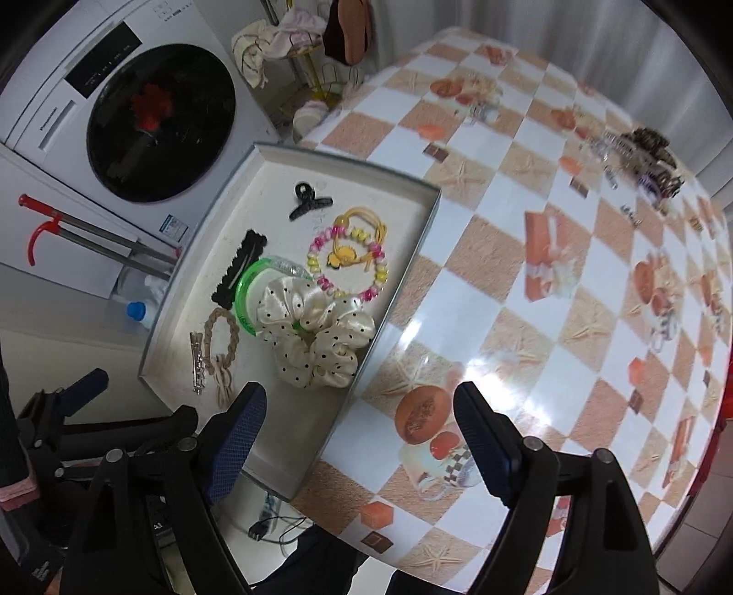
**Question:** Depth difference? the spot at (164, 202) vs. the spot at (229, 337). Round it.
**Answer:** Approx. 44 cm.

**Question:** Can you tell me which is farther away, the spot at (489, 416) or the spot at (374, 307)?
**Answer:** The spot at (374, 307).

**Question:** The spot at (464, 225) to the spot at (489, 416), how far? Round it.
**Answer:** Approx. 21 cm.

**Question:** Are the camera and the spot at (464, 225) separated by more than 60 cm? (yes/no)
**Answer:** No.

